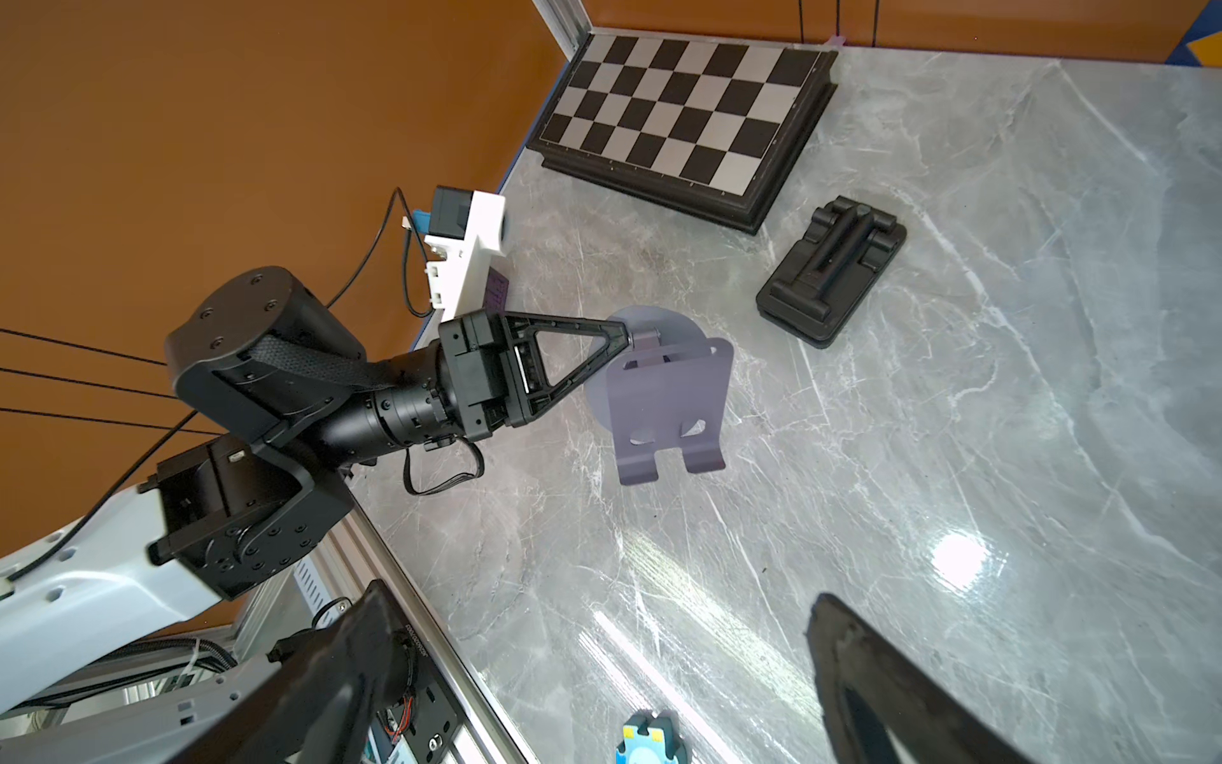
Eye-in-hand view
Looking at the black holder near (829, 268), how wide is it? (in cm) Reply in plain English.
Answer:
Edge to edge, the black holder near (829, 268) spans 7.0 centimeters.
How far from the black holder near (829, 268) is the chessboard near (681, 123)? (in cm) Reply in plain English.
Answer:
From the chessboard near (681, 123) to the black holder near (829, 268) it is 21.6 centimeters.
